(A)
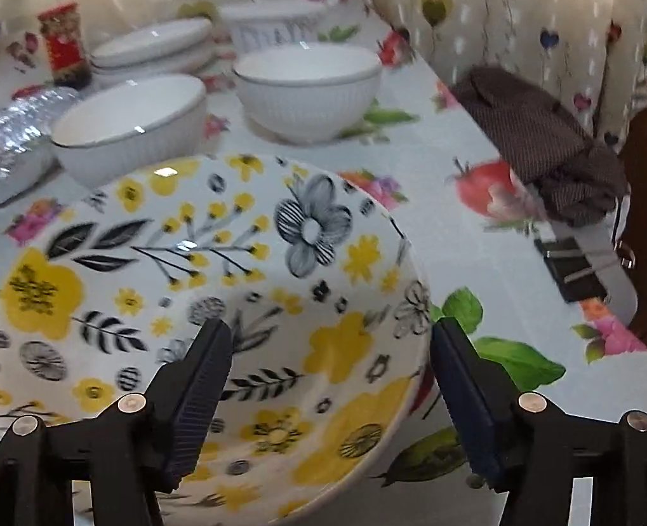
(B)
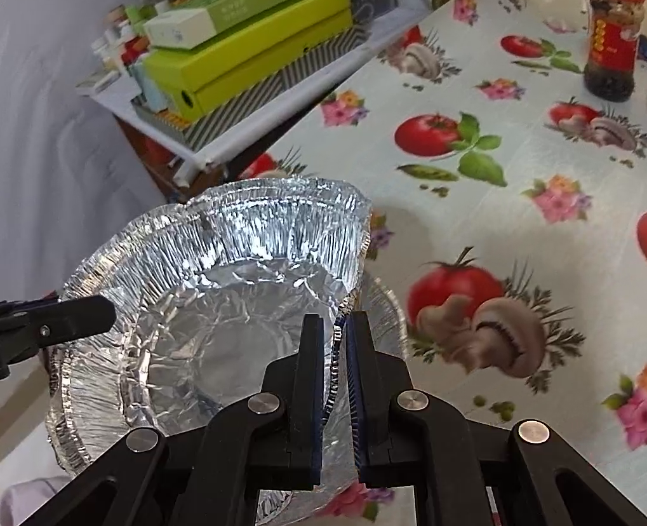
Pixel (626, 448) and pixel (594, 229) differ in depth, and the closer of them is pixel (626, 448).
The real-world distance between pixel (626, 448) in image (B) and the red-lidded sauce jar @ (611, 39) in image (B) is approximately 14.7 in.
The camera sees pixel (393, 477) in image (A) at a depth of 5.1 in.
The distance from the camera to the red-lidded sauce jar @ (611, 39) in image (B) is 10.6 in.
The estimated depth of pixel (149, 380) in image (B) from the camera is 6.9 in.
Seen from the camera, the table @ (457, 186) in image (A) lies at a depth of 10.1 in.
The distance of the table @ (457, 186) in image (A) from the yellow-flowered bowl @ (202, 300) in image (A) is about 7.2 in.
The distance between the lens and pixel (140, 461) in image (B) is 2.5 in.
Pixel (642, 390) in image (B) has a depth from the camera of 6.7 in.
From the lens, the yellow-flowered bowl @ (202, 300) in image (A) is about 7.1 in away.
